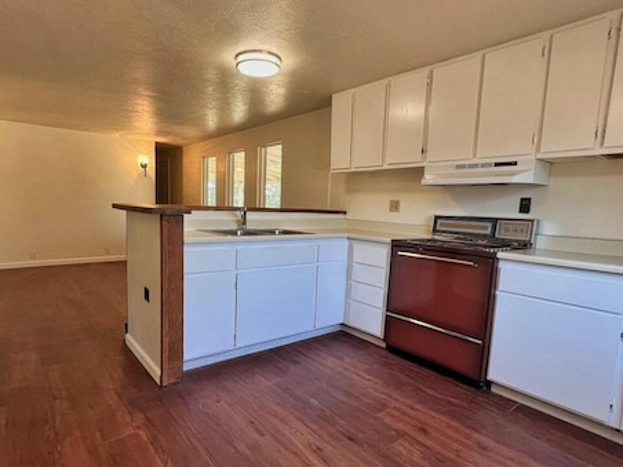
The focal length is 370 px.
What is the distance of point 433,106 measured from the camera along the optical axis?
3014mm

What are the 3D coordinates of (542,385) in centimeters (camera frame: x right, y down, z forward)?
(132, 89, 221)

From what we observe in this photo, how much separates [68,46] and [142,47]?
553 millimetres

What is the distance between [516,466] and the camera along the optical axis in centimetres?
176

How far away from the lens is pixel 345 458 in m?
1.72

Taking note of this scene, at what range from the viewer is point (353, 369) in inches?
105

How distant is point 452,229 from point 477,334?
0.94 metres

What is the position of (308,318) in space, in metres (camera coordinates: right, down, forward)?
(-0.04, 0.72, 3.07)

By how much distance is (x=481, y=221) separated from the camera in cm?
296

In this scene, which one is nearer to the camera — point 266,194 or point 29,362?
point 29,362

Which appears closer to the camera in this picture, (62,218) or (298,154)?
(298,154)

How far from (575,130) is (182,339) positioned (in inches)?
107

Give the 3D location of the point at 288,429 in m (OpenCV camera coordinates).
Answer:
(-0.13, 1.04, 1.91)

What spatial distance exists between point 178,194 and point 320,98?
5.22 metres

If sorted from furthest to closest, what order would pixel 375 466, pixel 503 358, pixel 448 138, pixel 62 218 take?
pixel 62 218 > pixel 448 138 > pixel 503 358 > pixel 375 466

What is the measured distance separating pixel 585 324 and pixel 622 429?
0.53m

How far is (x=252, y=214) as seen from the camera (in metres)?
3.22

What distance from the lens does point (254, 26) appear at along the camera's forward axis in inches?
94.6

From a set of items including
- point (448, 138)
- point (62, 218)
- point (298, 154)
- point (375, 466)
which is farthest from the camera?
point (62, 218)

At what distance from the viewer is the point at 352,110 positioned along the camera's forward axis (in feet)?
11.9

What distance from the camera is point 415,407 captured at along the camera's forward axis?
221 cm

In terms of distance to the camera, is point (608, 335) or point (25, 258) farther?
point (25, 258)

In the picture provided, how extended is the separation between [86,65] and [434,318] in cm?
346
